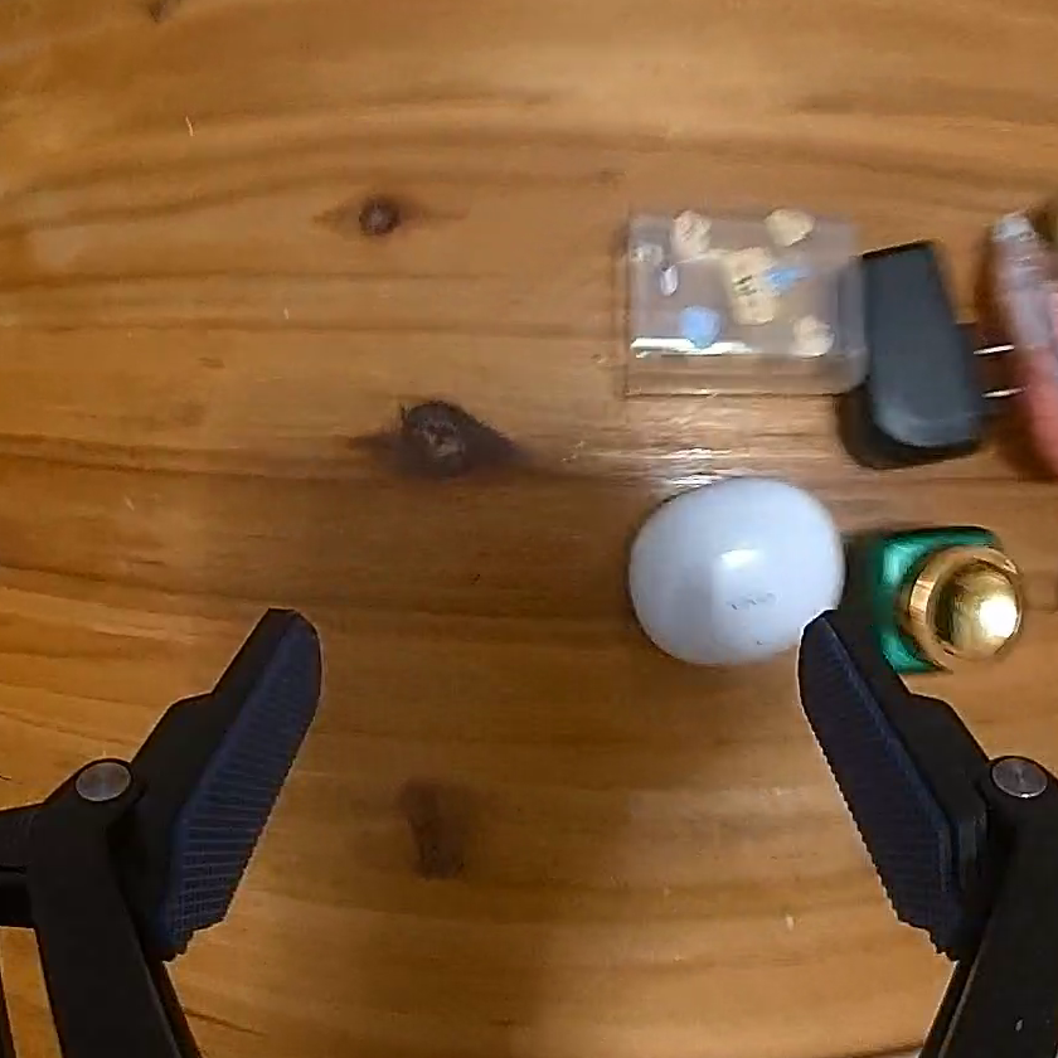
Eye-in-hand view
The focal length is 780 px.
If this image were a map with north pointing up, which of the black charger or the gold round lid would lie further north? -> the black charger
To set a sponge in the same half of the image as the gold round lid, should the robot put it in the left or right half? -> right
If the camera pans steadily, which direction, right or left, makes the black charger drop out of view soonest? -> left
